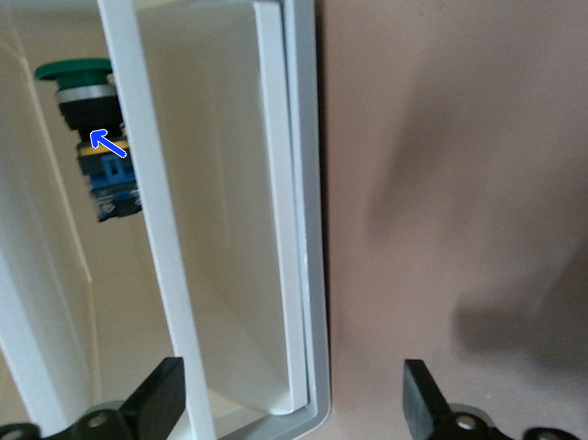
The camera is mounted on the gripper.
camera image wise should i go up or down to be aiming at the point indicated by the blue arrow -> up
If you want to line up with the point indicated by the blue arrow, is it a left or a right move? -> left
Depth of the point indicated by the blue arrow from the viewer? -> 185 millimetres
